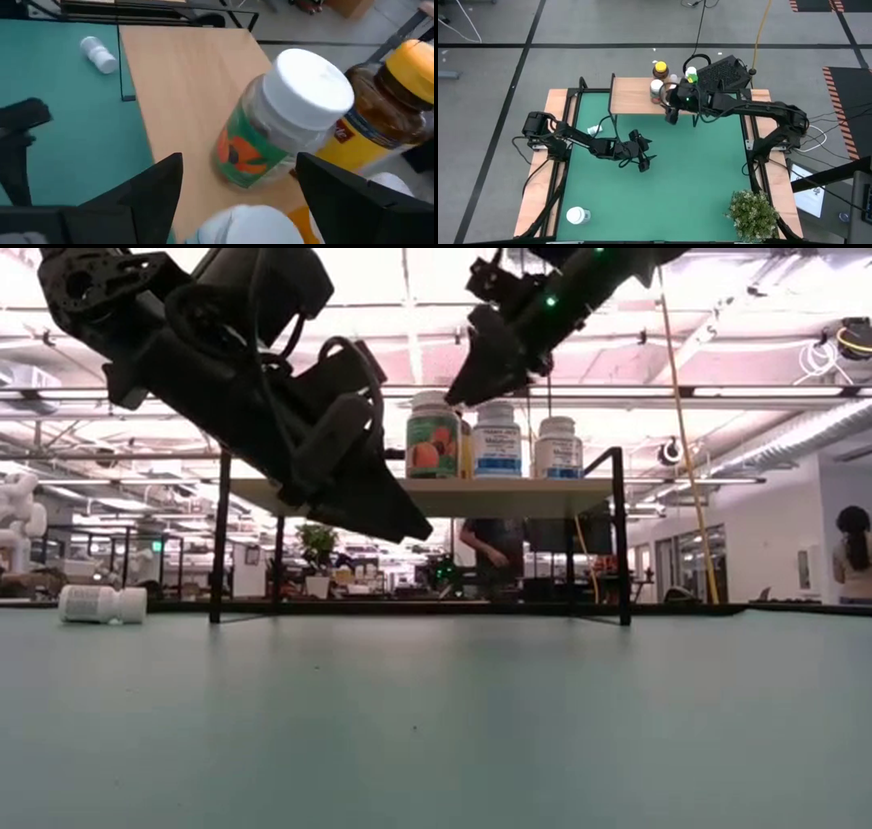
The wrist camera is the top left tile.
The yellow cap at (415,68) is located 12.4 cm from the end effector's fingertips.
